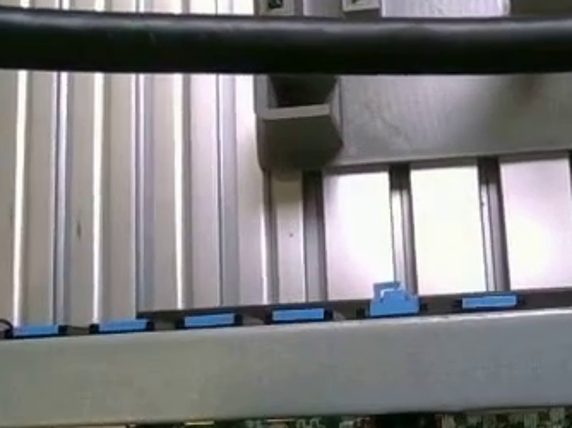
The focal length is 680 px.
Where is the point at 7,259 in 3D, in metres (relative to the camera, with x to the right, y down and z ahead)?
(-0.128, 0.022, 0.324)

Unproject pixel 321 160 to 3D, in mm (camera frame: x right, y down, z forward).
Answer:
(16, -24, 304)

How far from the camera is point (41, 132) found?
1.107ft

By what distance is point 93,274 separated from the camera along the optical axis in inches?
12.41

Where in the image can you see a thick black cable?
[317, 36]

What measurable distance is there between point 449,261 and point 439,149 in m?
0.05

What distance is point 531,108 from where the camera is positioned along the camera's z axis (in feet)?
0.95

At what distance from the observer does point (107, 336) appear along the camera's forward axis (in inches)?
5.09

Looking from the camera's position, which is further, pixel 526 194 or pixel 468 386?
pixel 526 194

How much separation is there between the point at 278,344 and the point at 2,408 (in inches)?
2.13

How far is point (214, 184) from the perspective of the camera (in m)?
0.32

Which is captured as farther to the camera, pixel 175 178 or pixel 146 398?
pixel 175 178

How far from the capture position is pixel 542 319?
0.11 m

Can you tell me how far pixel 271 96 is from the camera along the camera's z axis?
0.918ft

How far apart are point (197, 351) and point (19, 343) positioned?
0.116 feet

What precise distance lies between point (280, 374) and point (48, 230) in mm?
232

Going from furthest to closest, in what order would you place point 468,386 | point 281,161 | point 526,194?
point 281,161 → point 526,194 → point 468,386

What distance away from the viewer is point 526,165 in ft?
0.95
